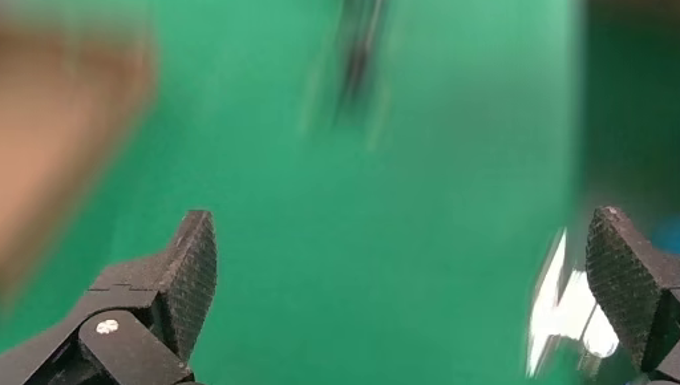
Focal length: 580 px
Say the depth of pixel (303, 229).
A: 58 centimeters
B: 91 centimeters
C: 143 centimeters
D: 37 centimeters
D
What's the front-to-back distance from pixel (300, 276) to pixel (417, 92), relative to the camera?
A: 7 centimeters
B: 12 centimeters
A
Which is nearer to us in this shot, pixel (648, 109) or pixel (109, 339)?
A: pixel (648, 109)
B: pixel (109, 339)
B
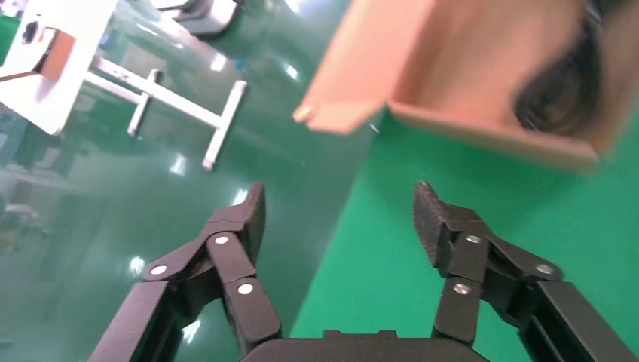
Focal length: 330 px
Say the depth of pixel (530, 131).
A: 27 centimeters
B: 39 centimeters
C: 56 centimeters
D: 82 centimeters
A
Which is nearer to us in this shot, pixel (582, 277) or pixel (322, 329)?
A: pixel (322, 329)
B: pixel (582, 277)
B
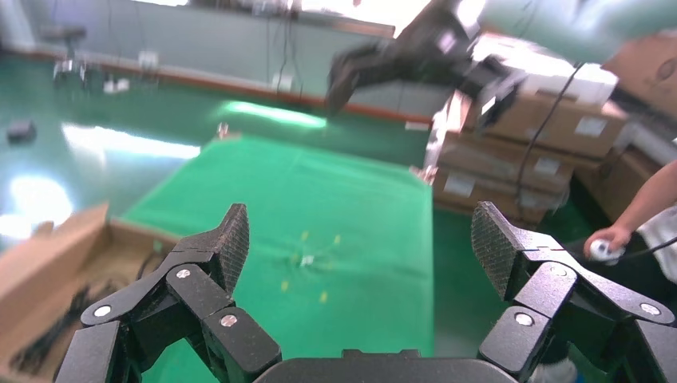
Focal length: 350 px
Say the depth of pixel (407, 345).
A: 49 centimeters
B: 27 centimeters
A
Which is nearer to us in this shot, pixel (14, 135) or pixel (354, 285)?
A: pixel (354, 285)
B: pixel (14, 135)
A
